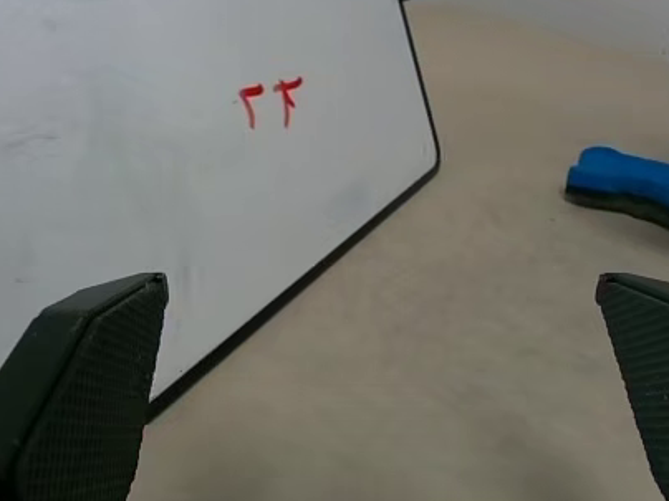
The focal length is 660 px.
Query: How much distance separates the camera from point (x=495, y=387)?
Result: Approximately 8.1 inches
Query: please estimate depth for point (x=560, y=275)
Result: Approximately 10.4 inches
Query: Camera distance of point (x=19, y=260)?
Result: Approximately 5.8 inches
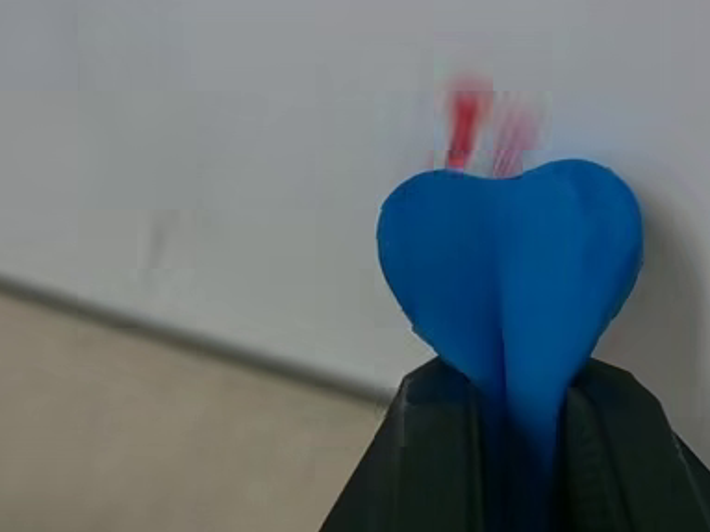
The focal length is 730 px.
Query: How much distance separates the camera from point (x=699, y=190)?
Result: Approximately 4.0 inches
Query: please estimate depth for point (x=547, y=484)
Result: Approximately 3.2 inches
Query: Camera distance of point (x=329, y=158)?
Result: Approximately 4.9 inches
